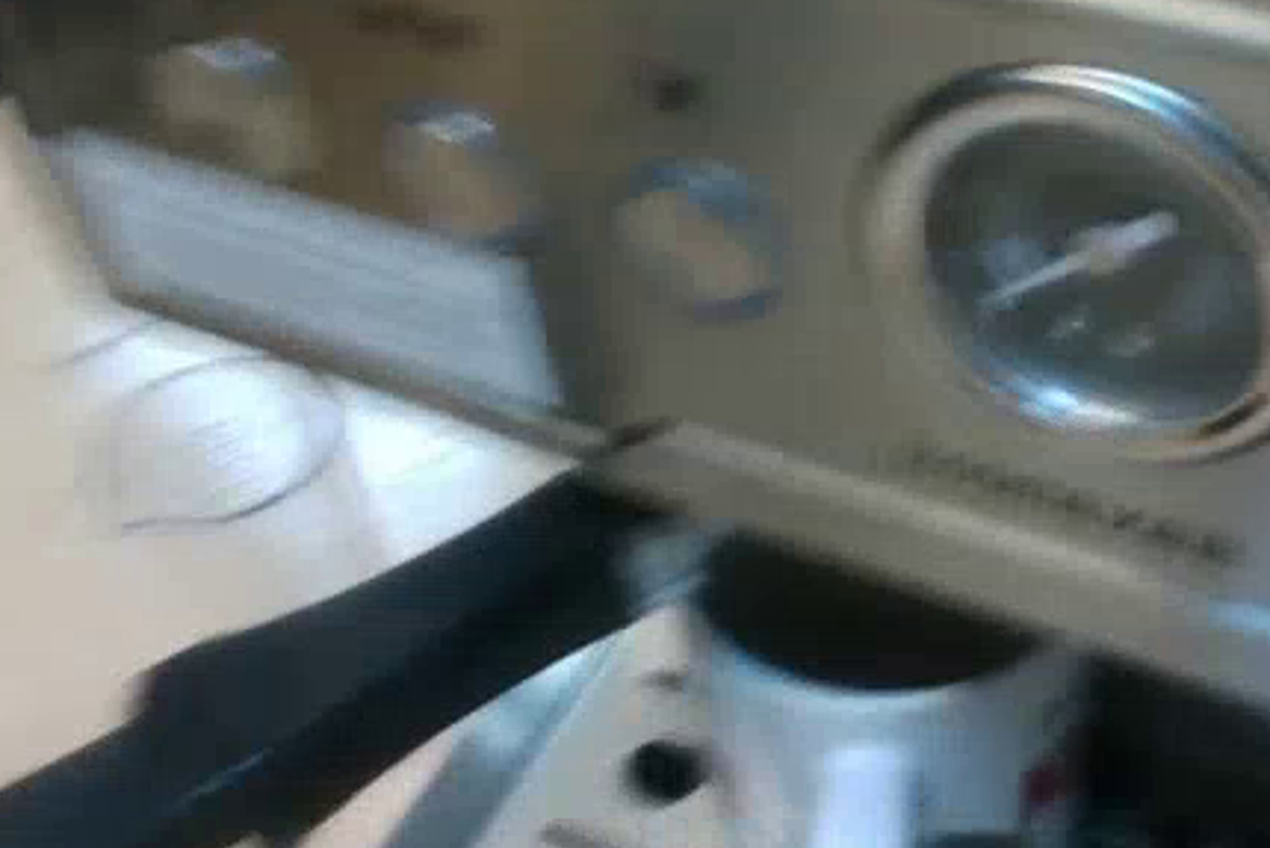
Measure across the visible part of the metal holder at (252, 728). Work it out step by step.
Physical size ~ 3.1 cm
Edges: (214, 639), (310, 832)
Size in the image = sqrt((310 - 214)**2 + (832 - 639)**2) = 216 px
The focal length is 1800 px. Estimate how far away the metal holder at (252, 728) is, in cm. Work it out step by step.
Depth = focal length * physical size / size in the image = 1800 * 3.1 / 216 = 25.8 cm
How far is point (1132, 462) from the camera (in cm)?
19.2
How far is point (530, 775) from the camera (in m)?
0.410
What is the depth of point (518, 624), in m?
0.264
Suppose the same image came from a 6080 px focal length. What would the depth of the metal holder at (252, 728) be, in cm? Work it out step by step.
Depth = focal length * physical size / size in the image = 6080 * 3.1 / 216 = 87.3 cm
